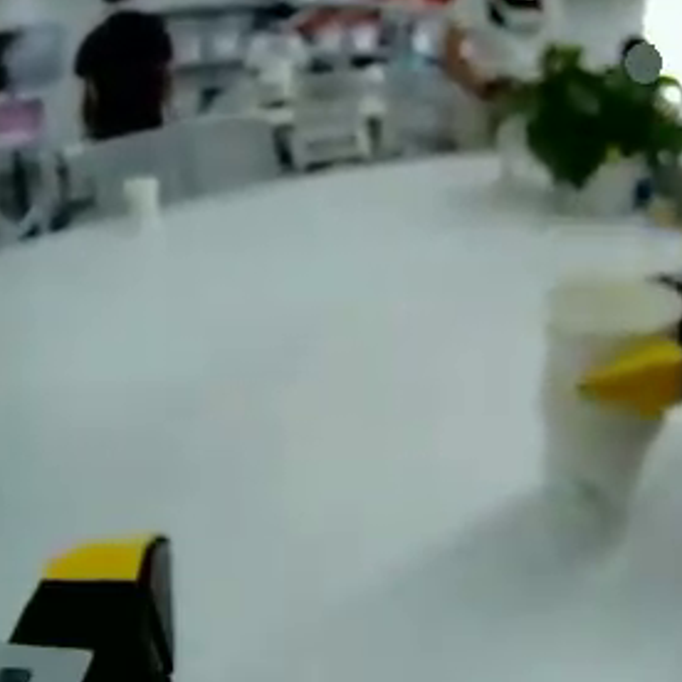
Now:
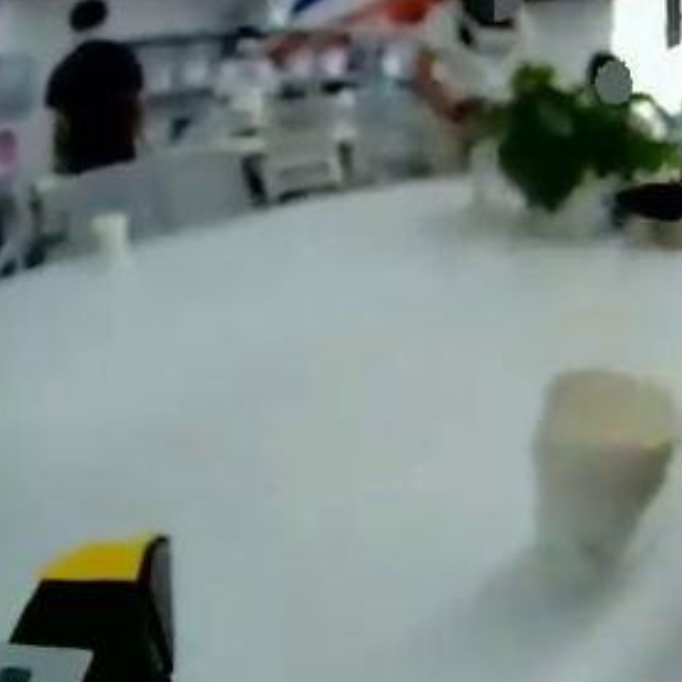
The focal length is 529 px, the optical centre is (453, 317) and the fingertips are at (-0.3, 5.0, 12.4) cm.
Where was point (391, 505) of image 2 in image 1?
[404, 466]
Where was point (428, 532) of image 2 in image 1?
[439, 494]
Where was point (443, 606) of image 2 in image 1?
[448, 566]
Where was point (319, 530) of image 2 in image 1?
[332, 488]
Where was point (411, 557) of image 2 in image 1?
[420, 517]
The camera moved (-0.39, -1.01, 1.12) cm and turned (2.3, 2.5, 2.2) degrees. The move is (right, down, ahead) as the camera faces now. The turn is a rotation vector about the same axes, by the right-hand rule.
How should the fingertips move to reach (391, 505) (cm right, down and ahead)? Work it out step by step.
In image 1: (404, 466)
Lens distortion: too large to triangulate
Estimated depth ≈ 36.6 cm
Right of the camera ≈ -4.5 cm
Down from the camera ≈ 13.7 cm
Offset = (right, down, depth) - fingertips = (-4.5, 13.7, 36.6) - (-0.3, 5.0, 12.4) = (-4.2, 8.7, 24.2) cm
If I closed now, would that point be between the fingertips? no
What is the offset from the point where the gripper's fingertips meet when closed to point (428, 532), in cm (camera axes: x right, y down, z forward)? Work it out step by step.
In image 1: (439, 494)
Lens distortion: too large to triangulate
Estimated depth ≈ 34.0 cm
Right of the camera ≈ -1.7 cm
Down from the camera ≈ 14.7 cm
Offset = (right, down, depth) - fingertips = (-1.7, 14.7, 34.0) - (-0.3, 5.0, 12.4) = (-1.4, 9.7, 21.6) cm
If I closed now, would that point be between the fingertips? no
